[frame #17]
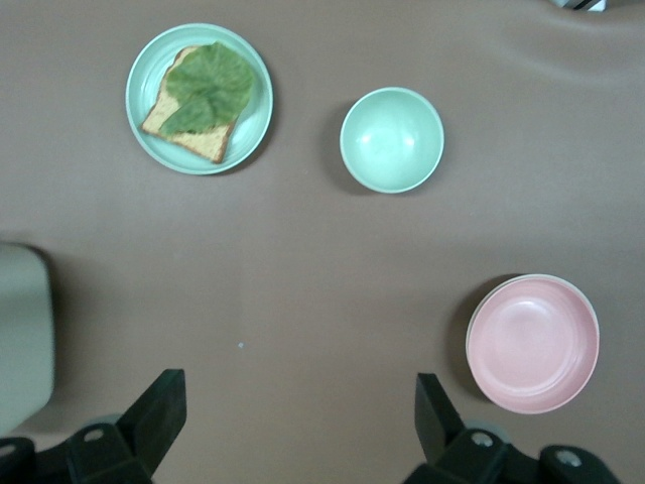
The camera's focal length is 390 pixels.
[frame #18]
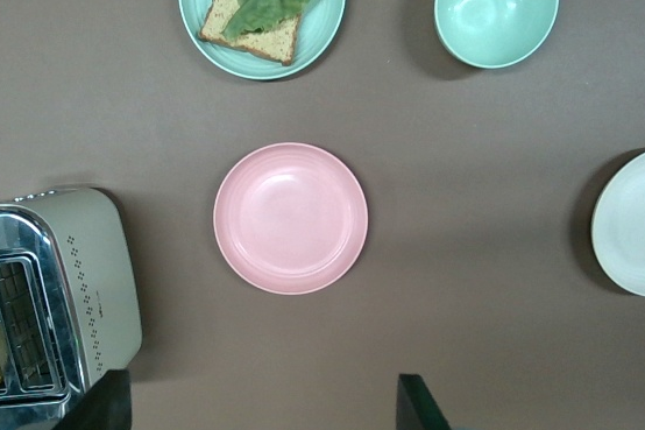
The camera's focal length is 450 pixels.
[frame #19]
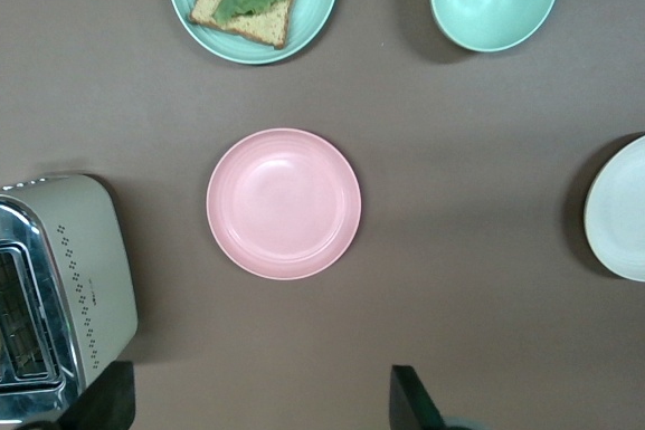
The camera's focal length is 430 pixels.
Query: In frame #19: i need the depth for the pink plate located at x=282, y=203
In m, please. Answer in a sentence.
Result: The depth is 0.577 m.
